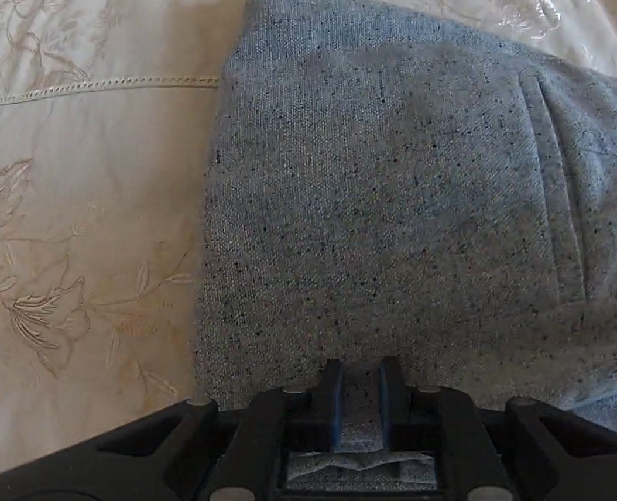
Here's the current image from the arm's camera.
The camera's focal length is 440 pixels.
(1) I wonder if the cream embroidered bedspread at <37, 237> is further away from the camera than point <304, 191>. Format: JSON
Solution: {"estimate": true}
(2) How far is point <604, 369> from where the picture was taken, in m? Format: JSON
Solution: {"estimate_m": 0.143}
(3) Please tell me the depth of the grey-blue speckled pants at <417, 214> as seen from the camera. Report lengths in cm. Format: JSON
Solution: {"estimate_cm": 16.2}
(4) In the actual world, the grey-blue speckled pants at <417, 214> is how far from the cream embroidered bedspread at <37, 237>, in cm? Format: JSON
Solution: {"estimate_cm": 18.7}
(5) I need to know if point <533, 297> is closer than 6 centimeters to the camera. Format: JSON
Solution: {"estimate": false}
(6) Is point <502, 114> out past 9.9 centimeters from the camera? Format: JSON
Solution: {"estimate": true}
